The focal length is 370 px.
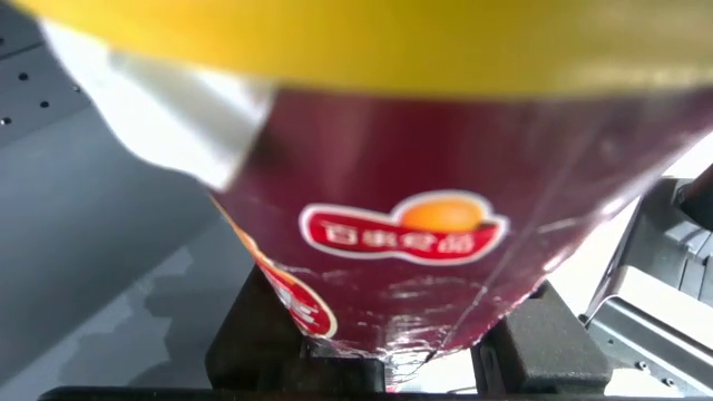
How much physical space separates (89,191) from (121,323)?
0.317ft

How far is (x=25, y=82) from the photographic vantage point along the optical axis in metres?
0.238

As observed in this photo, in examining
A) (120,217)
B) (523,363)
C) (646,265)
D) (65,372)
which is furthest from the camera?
(646,265)

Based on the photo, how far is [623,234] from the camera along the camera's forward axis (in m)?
0.462

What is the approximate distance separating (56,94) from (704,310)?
0.626 m

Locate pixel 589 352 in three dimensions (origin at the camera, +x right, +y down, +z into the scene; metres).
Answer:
(0.043, 0.027, 0.067)

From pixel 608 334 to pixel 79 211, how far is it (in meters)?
0.502

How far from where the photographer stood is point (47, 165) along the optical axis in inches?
9.52

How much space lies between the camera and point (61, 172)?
241mm

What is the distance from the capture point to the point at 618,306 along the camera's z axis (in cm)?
38.8

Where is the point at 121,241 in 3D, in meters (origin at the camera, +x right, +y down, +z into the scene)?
(-0.147, 0.022, 0.223)

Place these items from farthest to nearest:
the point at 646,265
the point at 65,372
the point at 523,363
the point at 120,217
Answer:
the point at 646,265, the point at 120,217, the point at 65,372, the point at 523,363

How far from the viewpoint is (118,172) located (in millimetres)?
249

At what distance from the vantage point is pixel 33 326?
188 mm

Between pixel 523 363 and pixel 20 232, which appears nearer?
pixel 523 363

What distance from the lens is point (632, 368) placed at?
379 millimetres

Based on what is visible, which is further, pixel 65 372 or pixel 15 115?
pixel 15 115

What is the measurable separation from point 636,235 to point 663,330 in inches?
4.80

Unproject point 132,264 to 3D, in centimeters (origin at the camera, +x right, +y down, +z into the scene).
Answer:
(-13.7, 3.5, 21.6)

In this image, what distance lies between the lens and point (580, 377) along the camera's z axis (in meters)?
0.063

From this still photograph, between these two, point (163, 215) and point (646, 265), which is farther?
point (646, 265)

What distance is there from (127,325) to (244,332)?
0.170m

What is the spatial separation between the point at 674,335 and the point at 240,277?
0.432 meters
